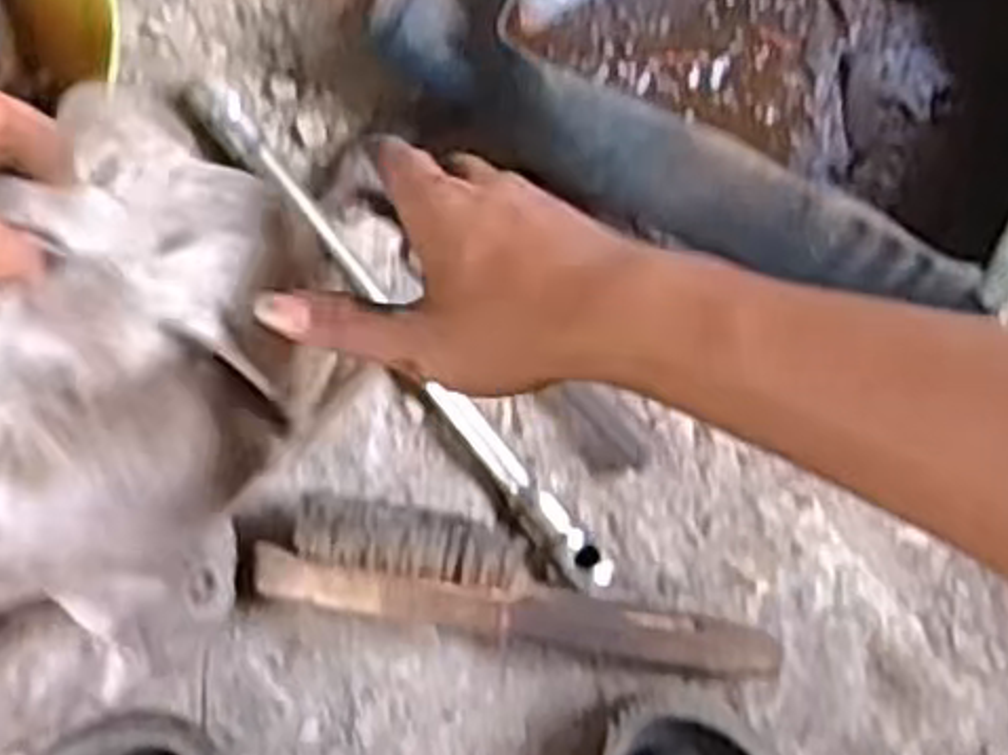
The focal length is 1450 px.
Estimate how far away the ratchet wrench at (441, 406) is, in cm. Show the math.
Opposite edges: (189, 80), (601, 591)
Actual span parallel to the image plane ~ 31.5 cm
Span in the image = sqrt((601 - 189)**2 + (591 - 80)**2) = 656 px
Depth = focal length * actual span / span in the image = 1450 * 31.5 / 656 = 69.6 cm
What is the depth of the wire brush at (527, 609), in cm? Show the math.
Opposite edges: (241, 541), (780, 645)
Actual span parallel to the image plane ~ 25.6 cm
Span in the image = sqrt((780 - 241)**2 + (645 - 541)**2) = 549 px
Depth = focal length * actual span / span in the image = 1450 * 25.6 / 549 = 67.6 cm
